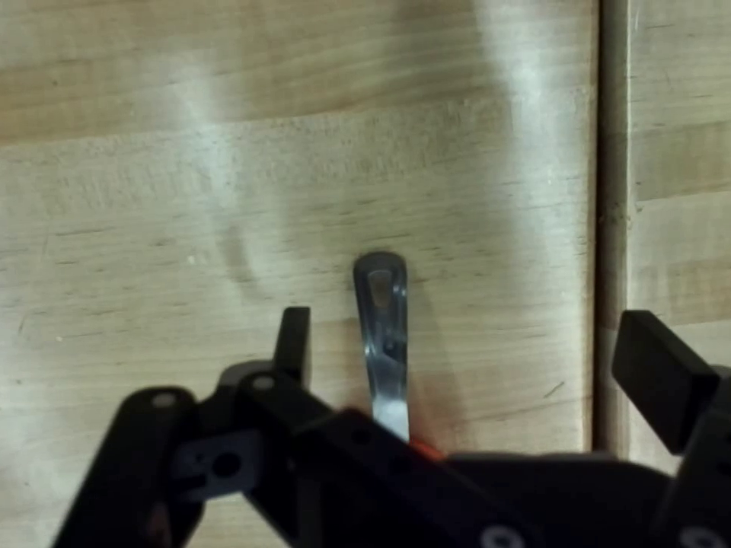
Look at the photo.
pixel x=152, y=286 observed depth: 21.7cm.
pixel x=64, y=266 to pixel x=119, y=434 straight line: 14.1cm.
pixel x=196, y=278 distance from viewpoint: 21.6cm.
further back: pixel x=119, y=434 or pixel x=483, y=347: Pixel x=483, y=347.
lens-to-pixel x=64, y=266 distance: 21.4cm.
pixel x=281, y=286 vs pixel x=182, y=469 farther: Pixel x=281, y=286.
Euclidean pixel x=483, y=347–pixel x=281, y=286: 8.4cm.
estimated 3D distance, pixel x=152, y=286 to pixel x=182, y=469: 12.8cm.
